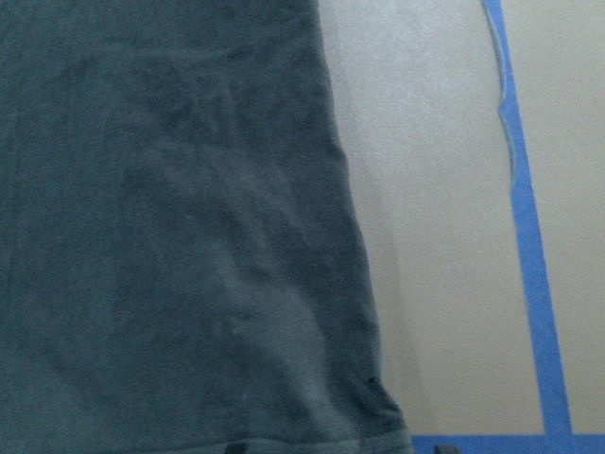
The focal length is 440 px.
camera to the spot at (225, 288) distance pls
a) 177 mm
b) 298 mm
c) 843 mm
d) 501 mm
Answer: a
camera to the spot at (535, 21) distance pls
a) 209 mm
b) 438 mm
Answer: a
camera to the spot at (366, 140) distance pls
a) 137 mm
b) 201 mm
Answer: b
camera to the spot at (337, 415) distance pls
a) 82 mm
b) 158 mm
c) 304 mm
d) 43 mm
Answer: b
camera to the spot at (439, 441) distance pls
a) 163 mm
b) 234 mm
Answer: a
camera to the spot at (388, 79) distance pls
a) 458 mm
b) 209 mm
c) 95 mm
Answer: b
